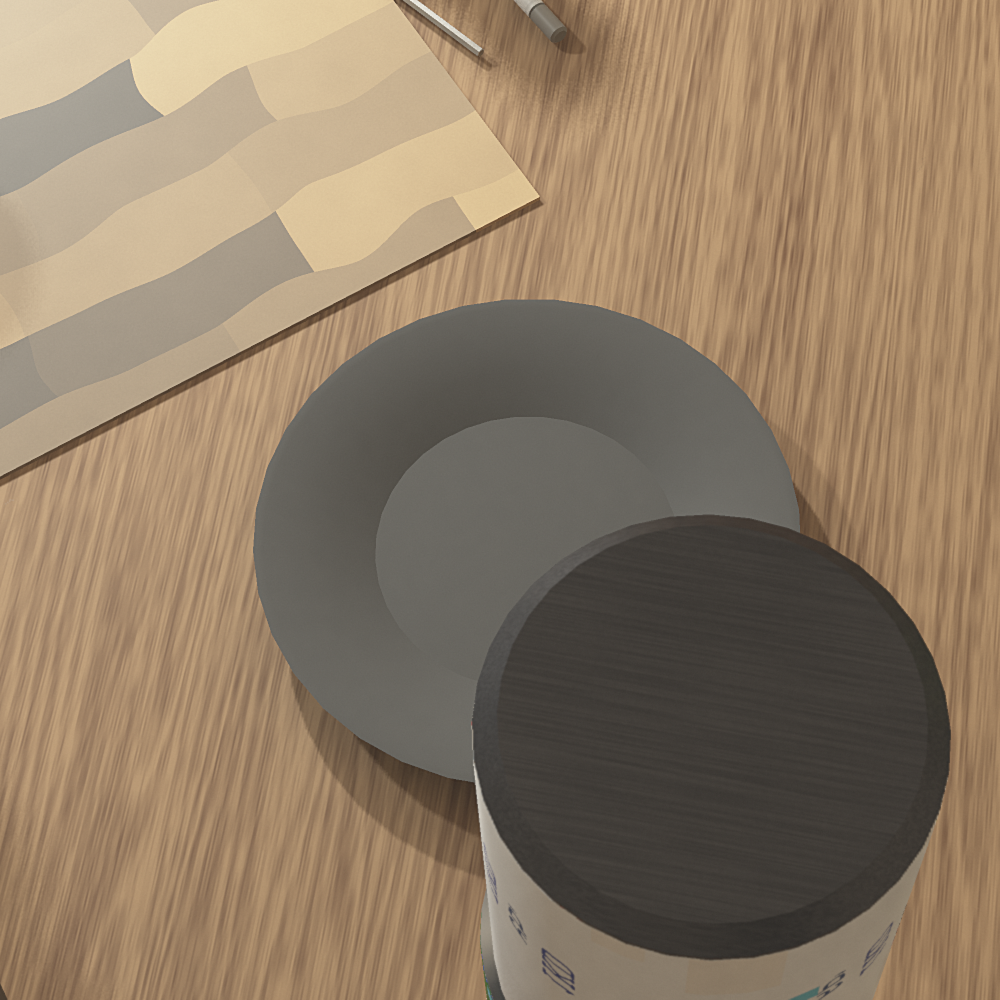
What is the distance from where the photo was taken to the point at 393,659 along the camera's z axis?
73.8 centimetres

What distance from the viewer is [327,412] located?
0.771 metres

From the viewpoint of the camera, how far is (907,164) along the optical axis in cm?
82.6

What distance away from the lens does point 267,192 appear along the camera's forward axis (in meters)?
0.826

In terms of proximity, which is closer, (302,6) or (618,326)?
(618,326)

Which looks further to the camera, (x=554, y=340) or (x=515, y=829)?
(x=554, y=340)

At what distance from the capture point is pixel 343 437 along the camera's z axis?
0.769m

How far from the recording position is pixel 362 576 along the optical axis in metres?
0.754

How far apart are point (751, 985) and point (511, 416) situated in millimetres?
415

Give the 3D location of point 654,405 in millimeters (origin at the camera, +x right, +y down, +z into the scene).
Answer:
(48, -30, 773)

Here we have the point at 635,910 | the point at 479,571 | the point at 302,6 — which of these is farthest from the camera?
the point at 302,6

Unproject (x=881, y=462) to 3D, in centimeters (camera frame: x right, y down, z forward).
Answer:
(11.9, -1.2, 77.4)

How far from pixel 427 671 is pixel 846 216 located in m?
0.214

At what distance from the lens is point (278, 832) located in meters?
0.723

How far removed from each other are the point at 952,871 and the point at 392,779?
0.540 ft

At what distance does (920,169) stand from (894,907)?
47.7 centimetres

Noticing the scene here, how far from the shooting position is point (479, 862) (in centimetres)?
71.6
